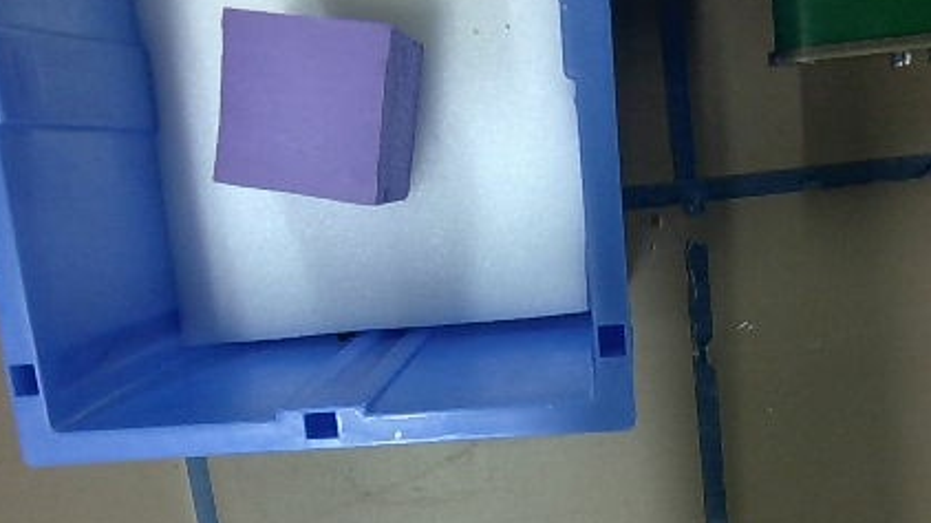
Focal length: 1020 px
Planning a pinch grasp on the purple block: how wide is it in centimetres?
About 7.2 centimeters.

